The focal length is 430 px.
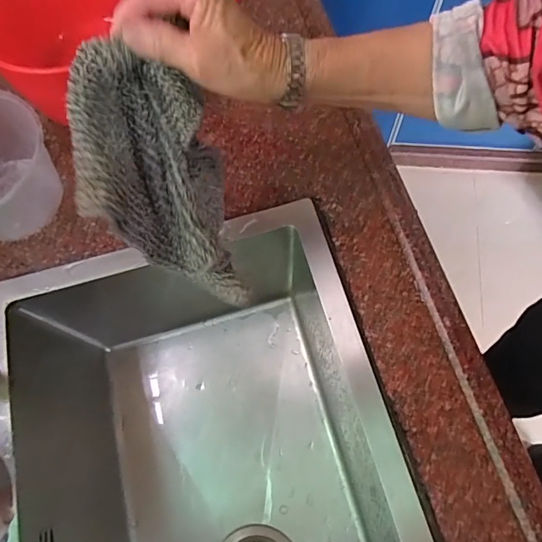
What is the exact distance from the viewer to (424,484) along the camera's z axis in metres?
0.357

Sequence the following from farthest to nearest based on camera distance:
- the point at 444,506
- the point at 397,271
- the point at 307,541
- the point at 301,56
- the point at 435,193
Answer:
the point at 435,193 → the point at 307,541 → the point at 397,271 → the point at 444,506 → the point at 301,56

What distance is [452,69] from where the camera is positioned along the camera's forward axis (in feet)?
0.951

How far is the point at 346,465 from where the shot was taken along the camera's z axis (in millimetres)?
538

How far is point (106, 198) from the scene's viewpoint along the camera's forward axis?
0.940 feet

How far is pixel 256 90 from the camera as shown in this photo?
11.86 inches

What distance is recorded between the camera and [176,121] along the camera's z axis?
1.069 feet

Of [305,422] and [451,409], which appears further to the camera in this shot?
[305,422]

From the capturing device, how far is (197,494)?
1.777ft

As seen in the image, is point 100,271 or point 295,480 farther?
point 295,480

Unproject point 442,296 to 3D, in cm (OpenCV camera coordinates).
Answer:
(16.2, 2.4, 40.6)

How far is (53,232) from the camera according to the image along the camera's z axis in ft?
1.492

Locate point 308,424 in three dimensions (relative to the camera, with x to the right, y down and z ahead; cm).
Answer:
(4.9, 20.0, 56.3)

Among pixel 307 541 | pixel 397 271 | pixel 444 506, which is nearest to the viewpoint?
pixel 444 506

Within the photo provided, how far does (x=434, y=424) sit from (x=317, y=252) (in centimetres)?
18.7

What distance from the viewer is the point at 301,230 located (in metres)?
0.438

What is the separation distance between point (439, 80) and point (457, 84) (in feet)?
0.041

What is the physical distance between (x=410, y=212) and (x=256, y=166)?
0.170 m

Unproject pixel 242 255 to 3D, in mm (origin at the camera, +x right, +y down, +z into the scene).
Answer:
(-32, -17, 482)

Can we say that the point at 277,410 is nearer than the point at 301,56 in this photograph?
No

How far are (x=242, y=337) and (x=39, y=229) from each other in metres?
0.288

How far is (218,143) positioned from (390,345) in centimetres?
28.5

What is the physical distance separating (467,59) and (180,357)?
483 millimetres
